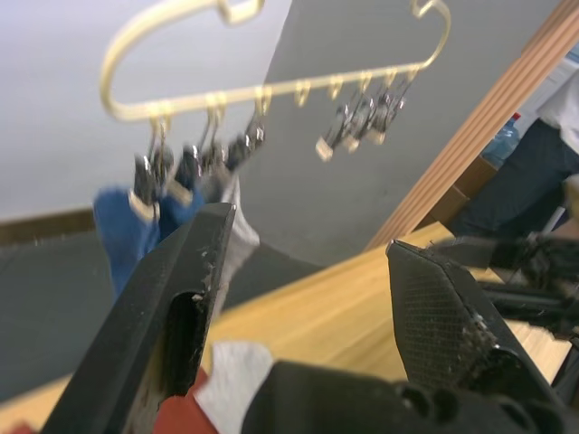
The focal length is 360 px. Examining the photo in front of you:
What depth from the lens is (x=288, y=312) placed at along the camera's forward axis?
444 mm

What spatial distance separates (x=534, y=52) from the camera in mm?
454

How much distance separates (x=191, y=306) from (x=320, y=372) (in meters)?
0.03

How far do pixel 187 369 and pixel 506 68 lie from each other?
61.3cm

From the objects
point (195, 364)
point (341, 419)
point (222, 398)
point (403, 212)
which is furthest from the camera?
point (403, 212)

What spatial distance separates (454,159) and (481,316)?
58.8cm

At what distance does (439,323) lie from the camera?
75 mm

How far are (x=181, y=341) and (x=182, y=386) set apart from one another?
11 mm

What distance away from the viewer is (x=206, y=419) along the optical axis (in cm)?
33.2

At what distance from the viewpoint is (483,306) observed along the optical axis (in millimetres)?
69

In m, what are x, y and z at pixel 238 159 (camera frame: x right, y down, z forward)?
(-0.032, -0.036, 0.222)

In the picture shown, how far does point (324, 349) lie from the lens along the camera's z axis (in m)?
0.41

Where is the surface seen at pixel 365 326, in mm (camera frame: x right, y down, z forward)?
(94, 136, 443)

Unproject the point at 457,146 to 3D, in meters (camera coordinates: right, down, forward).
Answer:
(0.274, -0.116, 0.576)

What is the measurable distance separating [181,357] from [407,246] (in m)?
0.07

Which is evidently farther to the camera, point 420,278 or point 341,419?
point 420,278

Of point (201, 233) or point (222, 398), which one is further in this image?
point (222, 398)

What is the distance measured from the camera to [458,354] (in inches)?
2.68

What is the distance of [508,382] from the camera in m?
0.06

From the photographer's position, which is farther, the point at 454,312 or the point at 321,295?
the point at 321,295

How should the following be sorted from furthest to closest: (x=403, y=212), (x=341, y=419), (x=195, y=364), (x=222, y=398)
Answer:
1. (x=403, y=212)
2. (x=222, y=398)
3. (x=195, y=364)
4. (x=341, y=419)

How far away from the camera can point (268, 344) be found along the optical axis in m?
0.41

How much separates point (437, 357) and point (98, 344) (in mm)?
66
